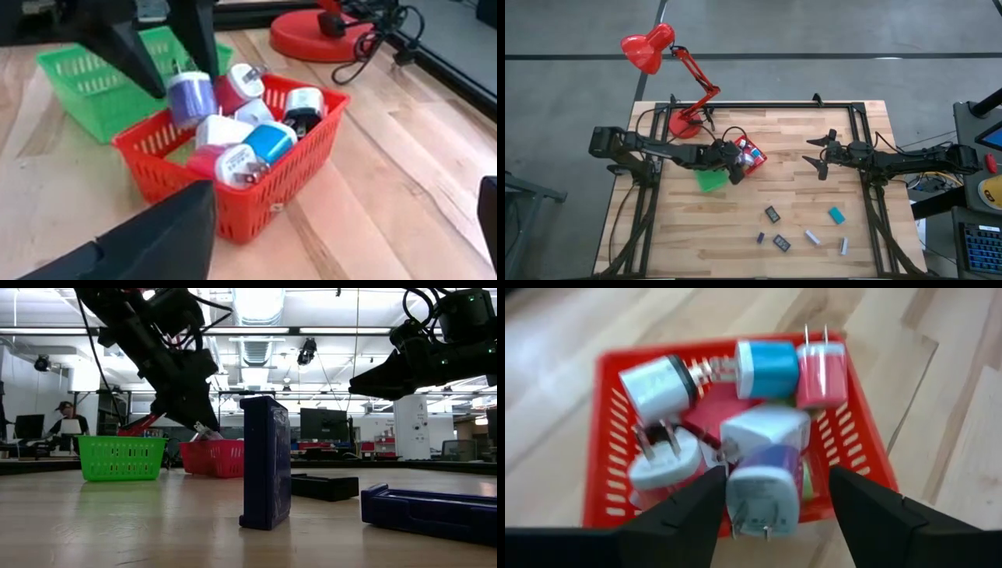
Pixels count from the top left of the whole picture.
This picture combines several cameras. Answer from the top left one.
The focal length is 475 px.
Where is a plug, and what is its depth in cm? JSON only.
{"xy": [190, 96], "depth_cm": 33.7}
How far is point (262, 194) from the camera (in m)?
0.295
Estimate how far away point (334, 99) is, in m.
0.382
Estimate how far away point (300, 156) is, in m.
0.332
